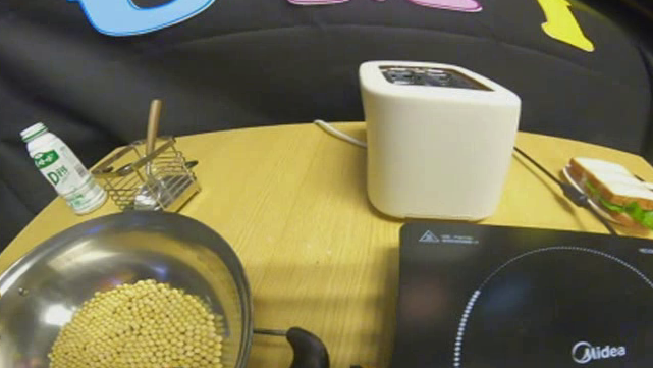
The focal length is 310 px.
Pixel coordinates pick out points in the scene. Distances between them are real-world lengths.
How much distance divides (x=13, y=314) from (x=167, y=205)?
0.260 meters

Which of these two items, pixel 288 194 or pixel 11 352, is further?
pixel 288 194

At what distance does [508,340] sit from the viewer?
0.139m

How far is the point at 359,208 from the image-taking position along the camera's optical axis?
0.356 m

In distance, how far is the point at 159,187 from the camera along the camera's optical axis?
38.0 cm

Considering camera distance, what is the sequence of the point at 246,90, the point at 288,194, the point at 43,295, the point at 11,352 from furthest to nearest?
1. the point at 246,90
2. the point at 288,194
3. the point at 43,295
4. the point at 11,352

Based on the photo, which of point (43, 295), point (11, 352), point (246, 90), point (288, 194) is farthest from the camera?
point (246, 90)

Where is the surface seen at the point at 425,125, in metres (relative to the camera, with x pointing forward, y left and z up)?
(0.237, -0.081, 0.059)

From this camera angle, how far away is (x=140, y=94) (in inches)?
26.24

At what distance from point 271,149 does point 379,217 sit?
27.3 centimetres

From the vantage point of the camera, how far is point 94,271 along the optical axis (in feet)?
0.758

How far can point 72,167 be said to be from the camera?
376 millimetres

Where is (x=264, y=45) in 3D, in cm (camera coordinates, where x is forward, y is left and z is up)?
(68.9, 12.3, 41.9)

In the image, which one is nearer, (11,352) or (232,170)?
(11,352)

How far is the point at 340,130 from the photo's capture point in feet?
1.912

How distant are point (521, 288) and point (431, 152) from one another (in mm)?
140

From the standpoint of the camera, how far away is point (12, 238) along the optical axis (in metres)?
0.651

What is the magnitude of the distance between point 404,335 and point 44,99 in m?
0.953

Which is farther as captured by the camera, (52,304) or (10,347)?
(52,304)

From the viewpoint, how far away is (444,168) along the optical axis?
10.12 inches

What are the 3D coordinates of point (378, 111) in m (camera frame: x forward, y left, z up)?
(0.250, -0.046, 0.072)

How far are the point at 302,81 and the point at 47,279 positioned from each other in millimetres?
722

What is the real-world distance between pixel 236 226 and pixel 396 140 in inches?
8.44
